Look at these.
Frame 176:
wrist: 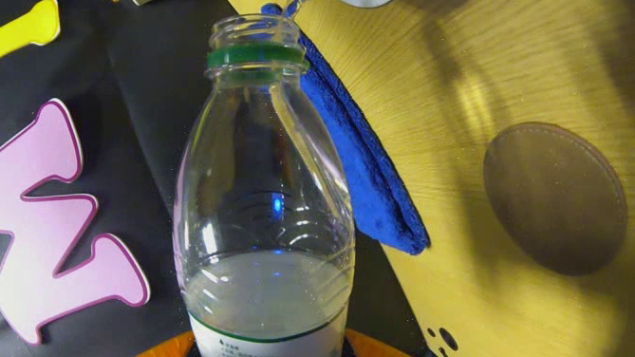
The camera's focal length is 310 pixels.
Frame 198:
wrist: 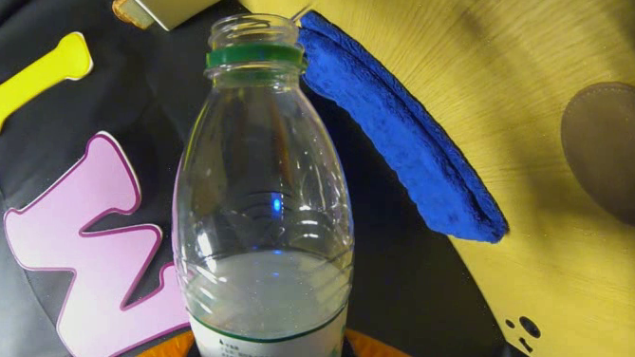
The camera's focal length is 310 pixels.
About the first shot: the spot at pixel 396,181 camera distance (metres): 0.310
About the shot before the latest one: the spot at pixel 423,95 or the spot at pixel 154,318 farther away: spot at pixel 154,318
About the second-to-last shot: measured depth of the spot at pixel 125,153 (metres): 0.367
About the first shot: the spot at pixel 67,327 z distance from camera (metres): 0.285
